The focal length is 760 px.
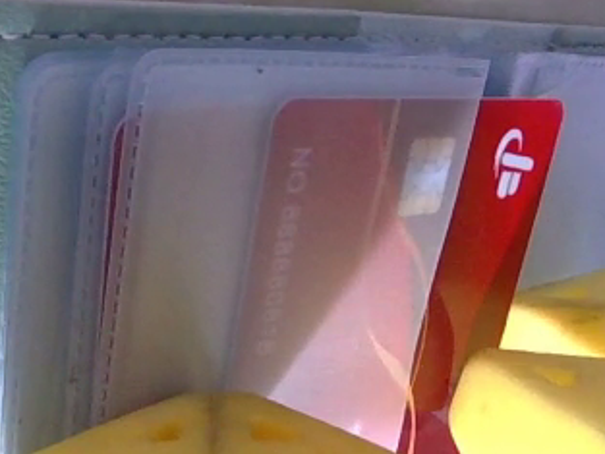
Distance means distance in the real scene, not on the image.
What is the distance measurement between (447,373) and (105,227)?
2.70 inches

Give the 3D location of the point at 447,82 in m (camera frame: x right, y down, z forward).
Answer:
(0.019, -0.019, 0.101)

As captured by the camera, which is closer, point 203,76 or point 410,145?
point 203,76

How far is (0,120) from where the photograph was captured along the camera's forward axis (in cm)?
7.0

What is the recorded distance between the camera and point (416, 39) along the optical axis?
4.23 inches

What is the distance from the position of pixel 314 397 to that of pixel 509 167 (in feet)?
0.14

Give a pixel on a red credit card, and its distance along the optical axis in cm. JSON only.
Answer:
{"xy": [495, 246], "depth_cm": 12.1}

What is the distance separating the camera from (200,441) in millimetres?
79

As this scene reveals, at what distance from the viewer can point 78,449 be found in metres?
0.08

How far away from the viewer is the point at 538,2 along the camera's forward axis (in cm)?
12.4

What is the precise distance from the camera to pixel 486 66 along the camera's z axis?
0.351ft

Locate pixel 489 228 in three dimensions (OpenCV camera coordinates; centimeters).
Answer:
(2.8, 0.0, 11.9)

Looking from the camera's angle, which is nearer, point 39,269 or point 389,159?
point 39,269

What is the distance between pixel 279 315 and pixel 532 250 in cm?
6.2

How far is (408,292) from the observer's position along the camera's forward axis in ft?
0.37

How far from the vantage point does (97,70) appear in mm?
71
